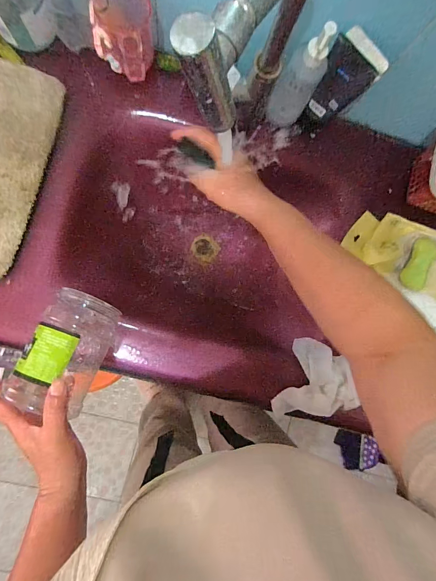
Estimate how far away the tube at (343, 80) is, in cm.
45.7
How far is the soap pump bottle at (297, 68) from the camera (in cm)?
42.8
